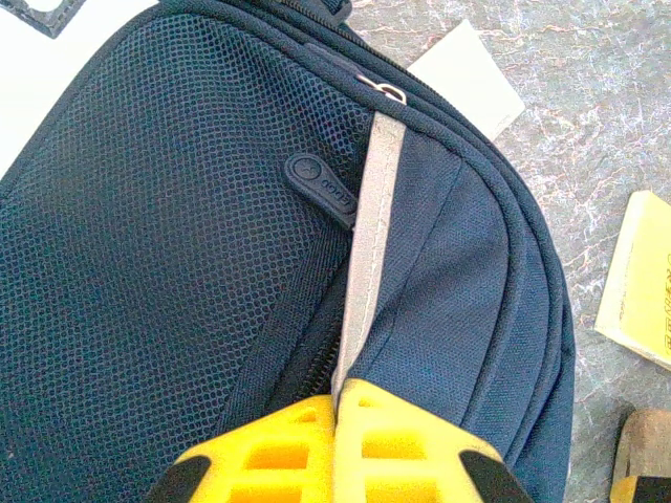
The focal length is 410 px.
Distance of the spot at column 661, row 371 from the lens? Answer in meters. The depth is 0.402 meters.
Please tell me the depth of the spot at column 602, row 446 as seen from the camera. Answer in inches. The depth is 14.5 inches.
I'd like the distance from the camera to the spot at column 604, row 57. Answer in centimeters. 39.1 centimeters or so.
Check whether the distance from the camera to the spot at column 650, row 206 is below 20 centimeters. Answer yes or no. no
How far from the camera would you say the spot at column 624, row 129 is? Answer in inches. Around 15.6 inches.
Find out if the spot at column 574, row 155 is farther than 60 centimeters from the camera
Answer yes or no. no
